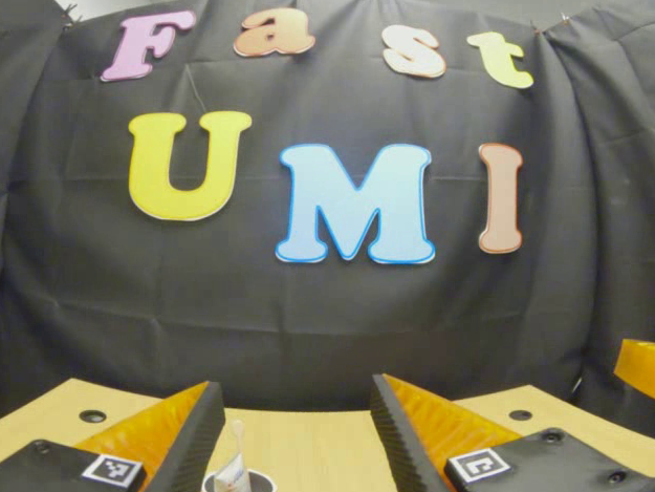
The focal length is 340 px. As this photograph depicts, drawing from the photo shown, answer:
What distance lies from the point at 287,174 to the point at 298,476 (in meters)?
0.80

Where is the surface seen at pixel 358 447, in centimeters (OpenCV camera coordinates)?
(7.2, 44.9, 53.8)

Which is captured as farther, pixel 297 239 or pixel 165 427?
pixel 297 239

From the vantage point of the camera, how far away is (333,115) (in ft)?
2.96

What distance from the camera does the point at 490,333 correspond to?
879mm

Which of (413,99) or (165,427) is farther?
(413,99)

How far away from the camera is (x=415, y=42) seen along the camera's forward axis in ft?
3.08

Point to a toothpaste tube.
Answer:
(233,473)

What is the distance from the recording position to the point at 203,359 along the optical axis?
0.79 metres

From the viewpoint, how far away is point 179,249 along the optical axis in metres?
0.82

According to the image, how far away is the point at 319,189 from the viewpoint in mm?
873

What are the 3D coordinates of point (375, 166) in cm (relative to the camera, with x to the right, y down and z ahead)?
(13.6, -24.6, 88.2)

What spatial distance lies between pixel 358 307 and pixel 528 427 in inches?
22.24

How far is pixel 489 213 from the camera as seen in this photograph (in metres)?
0.89

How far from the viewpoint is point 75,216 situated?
0.76 meters

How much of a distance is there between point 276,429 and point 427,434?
637 mm

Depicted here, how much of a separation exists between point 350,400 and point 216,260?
571 mm

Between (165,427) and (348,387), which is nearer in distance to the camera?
(165,427)
